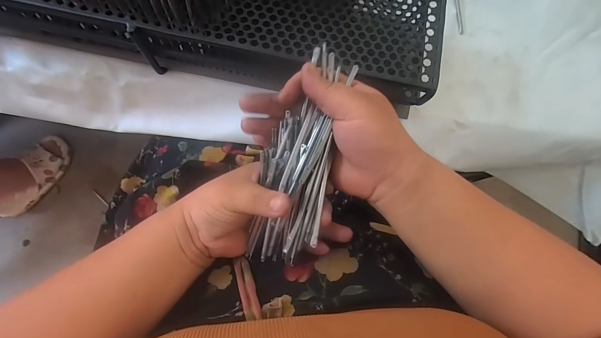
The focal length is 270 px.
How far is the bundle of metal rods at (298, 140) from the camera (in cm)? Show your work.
Edge pixels: (324, 42), (289, 265)
Physical size ~ 19.1 cm
Size in the image = sqrt((324 - 289)**2 + (265 - 42)**2) = 226 px
Distance from the camera = focal length * physical size / size in the image = 270 * 19.1 / 226 = 22.8 cm
